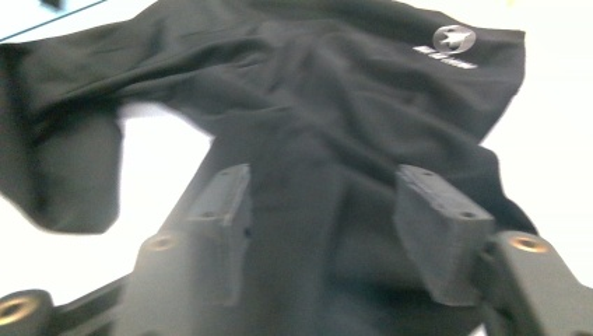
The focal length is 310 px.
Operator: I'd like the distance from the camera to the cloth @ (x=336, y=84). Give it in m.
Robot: I'd say 0.209 m.
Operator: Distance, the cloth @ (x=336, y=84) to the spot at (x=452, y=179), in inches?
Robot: ~3.9 in
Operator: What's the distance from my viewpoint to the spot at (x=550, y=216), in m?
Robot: I'd say 0.160 m.
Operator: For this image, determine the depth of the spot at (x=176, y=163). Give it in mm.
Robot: It's about 194 mm away.
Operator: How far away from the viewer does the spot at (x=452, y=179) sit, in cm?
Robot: Looks like 15.0 cm.
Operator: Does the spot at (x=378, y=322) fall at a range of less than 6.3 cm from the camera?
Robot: no
